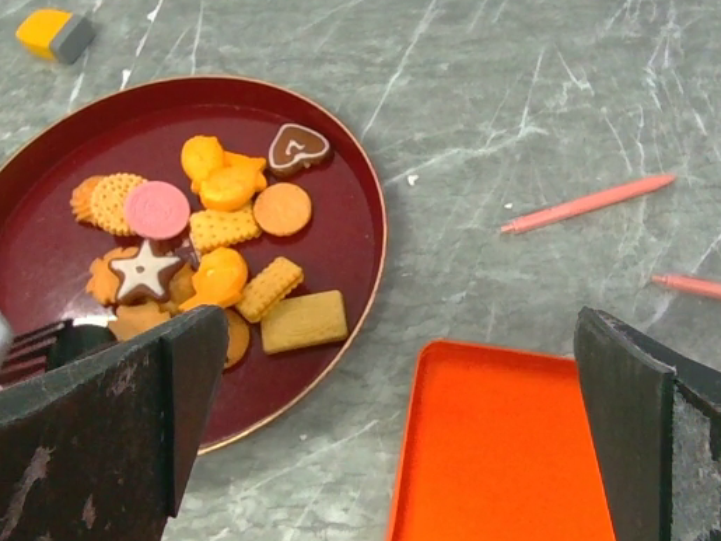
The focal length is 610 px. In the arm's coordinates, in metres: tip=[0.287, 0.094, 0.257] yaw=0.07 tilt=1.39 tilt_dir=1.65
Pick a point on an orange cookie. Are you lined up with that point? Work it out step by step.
Orange cookie: at (282, 205)
Spot straight below the gripper: (427, 483)
Offset right in the image ≈ -0.106 m
Offset up in the image ≈ 0.188 m
Image right, in the arm's axes = (cos(yaw), sin(yaw)) = (cos(0.07), sin(0.07)) = (0.998, 0.070)
Image up, in the arm's axes = (-sin(yaw), cos(yaw)) = (-0.070, 0.998)
Move = offset right × image right + offset up × image up = -0.106 × (0.998, 0.070) + 0.188 × (-0.070, 0.998) = (-0.119, 0.180) m
Target = tip + move = (0.287, 0.094) + (-0.119, 0.180) = (0.168, 0.274) m
Length of the move = √((-0.119)² + 0.180²) = 0.216 m
Lined up (within 0.02 m)? 0.216 ≥ 0.02, so no
